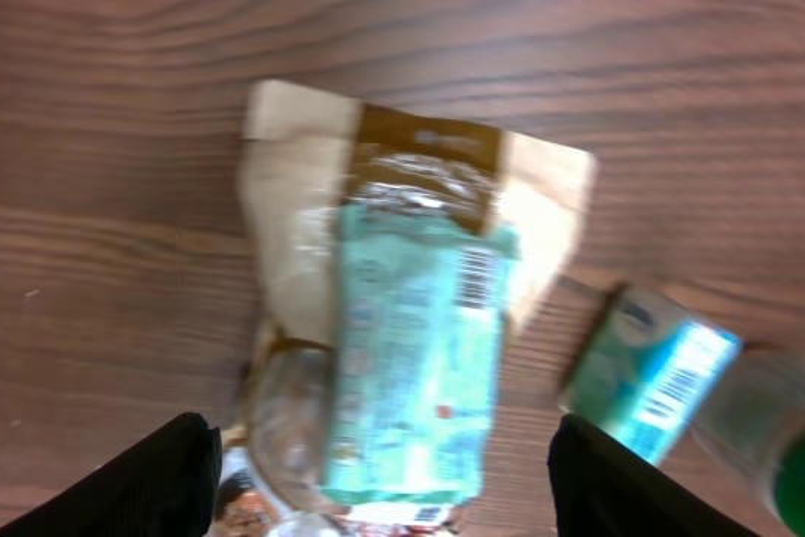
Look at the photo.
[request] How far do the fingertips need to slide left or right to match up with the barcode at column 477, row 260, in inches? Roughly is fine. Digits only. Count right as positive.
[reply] 2
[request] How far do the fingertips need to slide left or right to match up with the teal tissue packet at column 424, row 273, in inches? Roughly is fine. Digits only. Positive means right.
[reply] 1
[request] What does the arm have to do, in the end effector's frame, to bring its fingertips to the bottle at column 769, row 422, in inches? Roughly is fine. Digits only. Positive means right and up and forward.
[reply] 7, -3, 3
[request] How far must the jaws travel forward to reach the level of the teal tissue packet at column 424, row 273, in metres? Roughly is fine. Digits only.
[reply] 0.11
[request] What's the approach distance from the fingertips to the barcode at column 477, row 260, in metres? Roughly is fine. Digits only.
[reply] 0.11
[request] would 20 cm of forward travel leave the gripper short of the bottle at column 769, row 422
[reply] No
